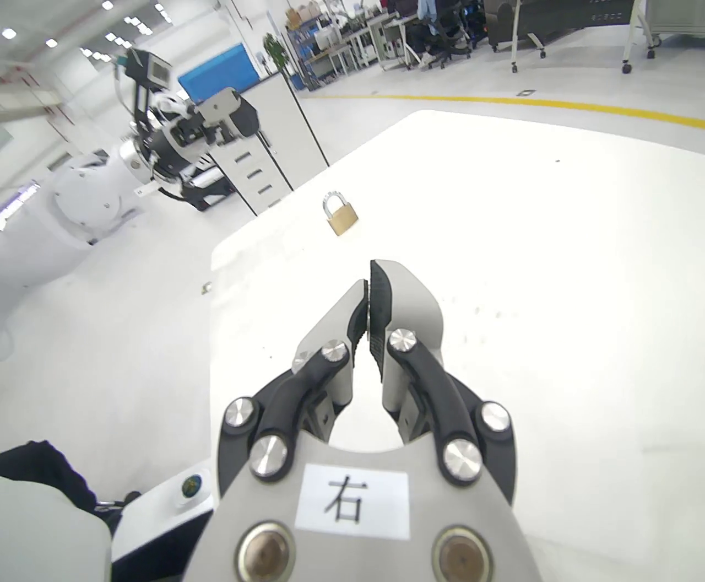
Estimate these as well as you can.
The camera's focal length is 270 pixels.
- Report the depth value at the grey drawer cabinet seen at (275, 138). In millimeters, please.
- ~1840 millimeters.
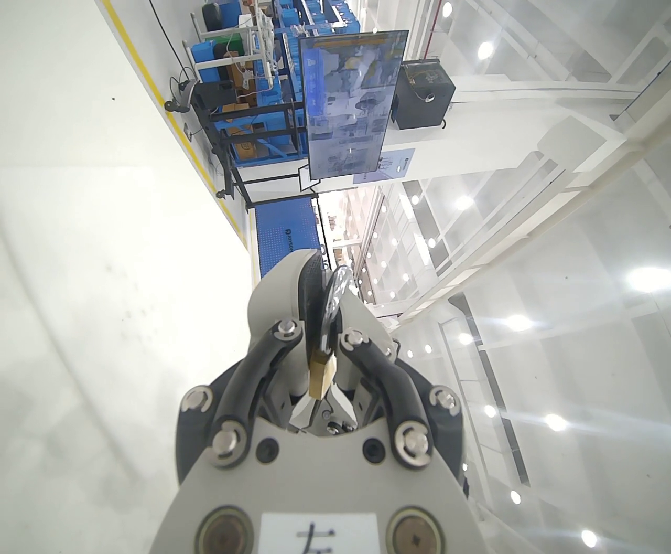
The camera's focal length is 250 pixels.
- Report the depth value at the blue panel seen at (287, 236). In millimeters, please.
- ~3679 millimeters.
